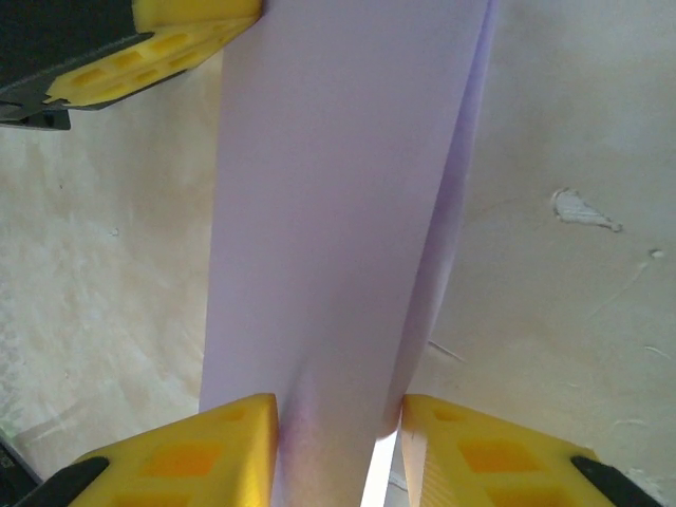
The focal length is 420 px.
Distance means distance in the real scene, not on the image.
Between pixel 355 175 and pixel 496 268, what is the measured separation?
42mm

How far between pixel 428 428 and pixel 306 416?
2.48 inches

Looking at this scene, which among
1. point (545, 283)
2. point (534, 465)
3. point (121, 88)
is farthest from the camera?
point (121, 88)

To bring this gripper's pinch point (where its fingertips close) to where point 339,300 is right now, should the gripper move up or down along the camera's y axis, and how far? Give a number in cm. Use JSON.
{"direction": "up", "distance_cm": 2.4}

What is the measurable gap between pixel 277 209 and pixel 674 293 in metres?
0.096

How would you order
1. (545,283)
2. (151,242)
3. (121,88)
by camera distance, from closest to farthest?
(545,283) < (121,88) < (151,242)

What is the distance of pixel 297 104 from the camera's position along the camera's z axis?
0.382 ft

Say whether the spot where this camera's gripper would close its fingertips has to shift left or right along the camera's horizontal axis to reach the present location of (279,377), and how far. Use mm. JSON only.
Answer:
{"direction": "left", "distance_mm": 19}

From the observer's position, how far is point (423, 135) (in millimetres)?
96

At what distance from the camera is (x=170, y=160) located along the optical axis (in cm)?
15.5

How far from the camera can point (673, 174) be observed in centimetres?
7.0

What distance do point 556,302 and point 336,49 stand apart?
0.265 feet

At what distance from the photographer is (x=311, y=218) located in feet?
0.388

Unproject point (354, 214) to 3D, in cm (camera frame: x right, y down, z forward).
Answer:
(0.4, -1.1, 10.9)

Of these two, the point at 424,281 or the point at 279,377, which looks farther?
the point at 279,377

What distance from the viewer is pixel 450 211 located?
9.4 cm

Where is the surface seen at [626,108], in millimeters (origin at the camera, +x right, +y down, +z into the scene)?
(51, -27, 73)

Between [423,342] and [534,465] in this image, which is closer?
[534,465]

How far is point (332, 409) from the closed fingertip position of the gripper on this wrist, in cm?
2.9

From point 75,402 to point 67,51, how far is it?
209 mm

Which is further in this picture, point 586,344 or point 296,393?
point 296,393

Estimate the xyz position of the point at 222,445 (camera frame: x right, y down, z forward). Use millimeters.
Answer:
(-19, 31, 69)

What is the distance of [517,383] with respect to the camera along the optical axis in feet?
0.293

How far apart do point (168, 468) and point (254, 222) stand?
0.257 feet

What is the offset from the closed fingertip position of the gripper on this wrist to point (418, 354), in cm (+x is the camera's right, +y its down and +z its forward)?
(1.9, -1.2, 0.9)

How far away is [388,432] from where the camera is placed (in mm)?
111

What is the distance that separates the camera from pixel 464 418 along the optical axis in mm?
77
